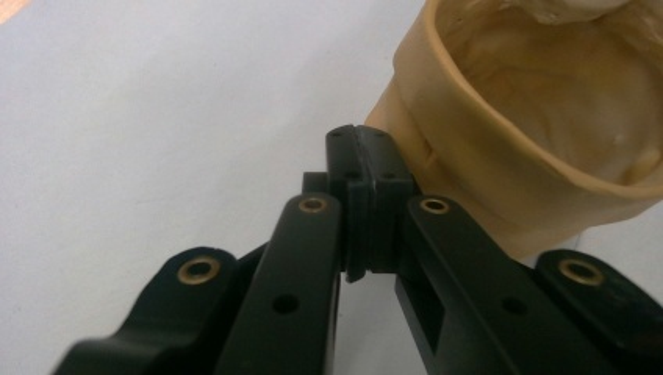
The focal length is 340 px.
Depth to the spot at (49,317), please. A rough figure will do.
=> I'd estimate 13 centimetres.
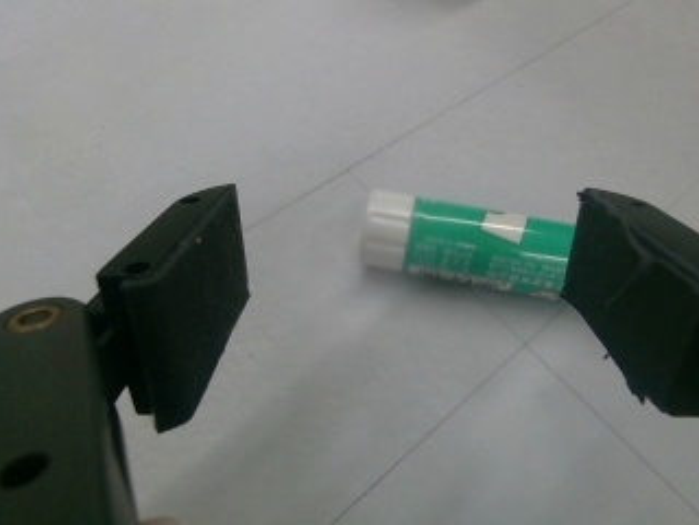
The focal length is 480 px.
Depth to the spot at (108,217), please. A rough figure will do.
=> I'd estimate 18 centimetres.
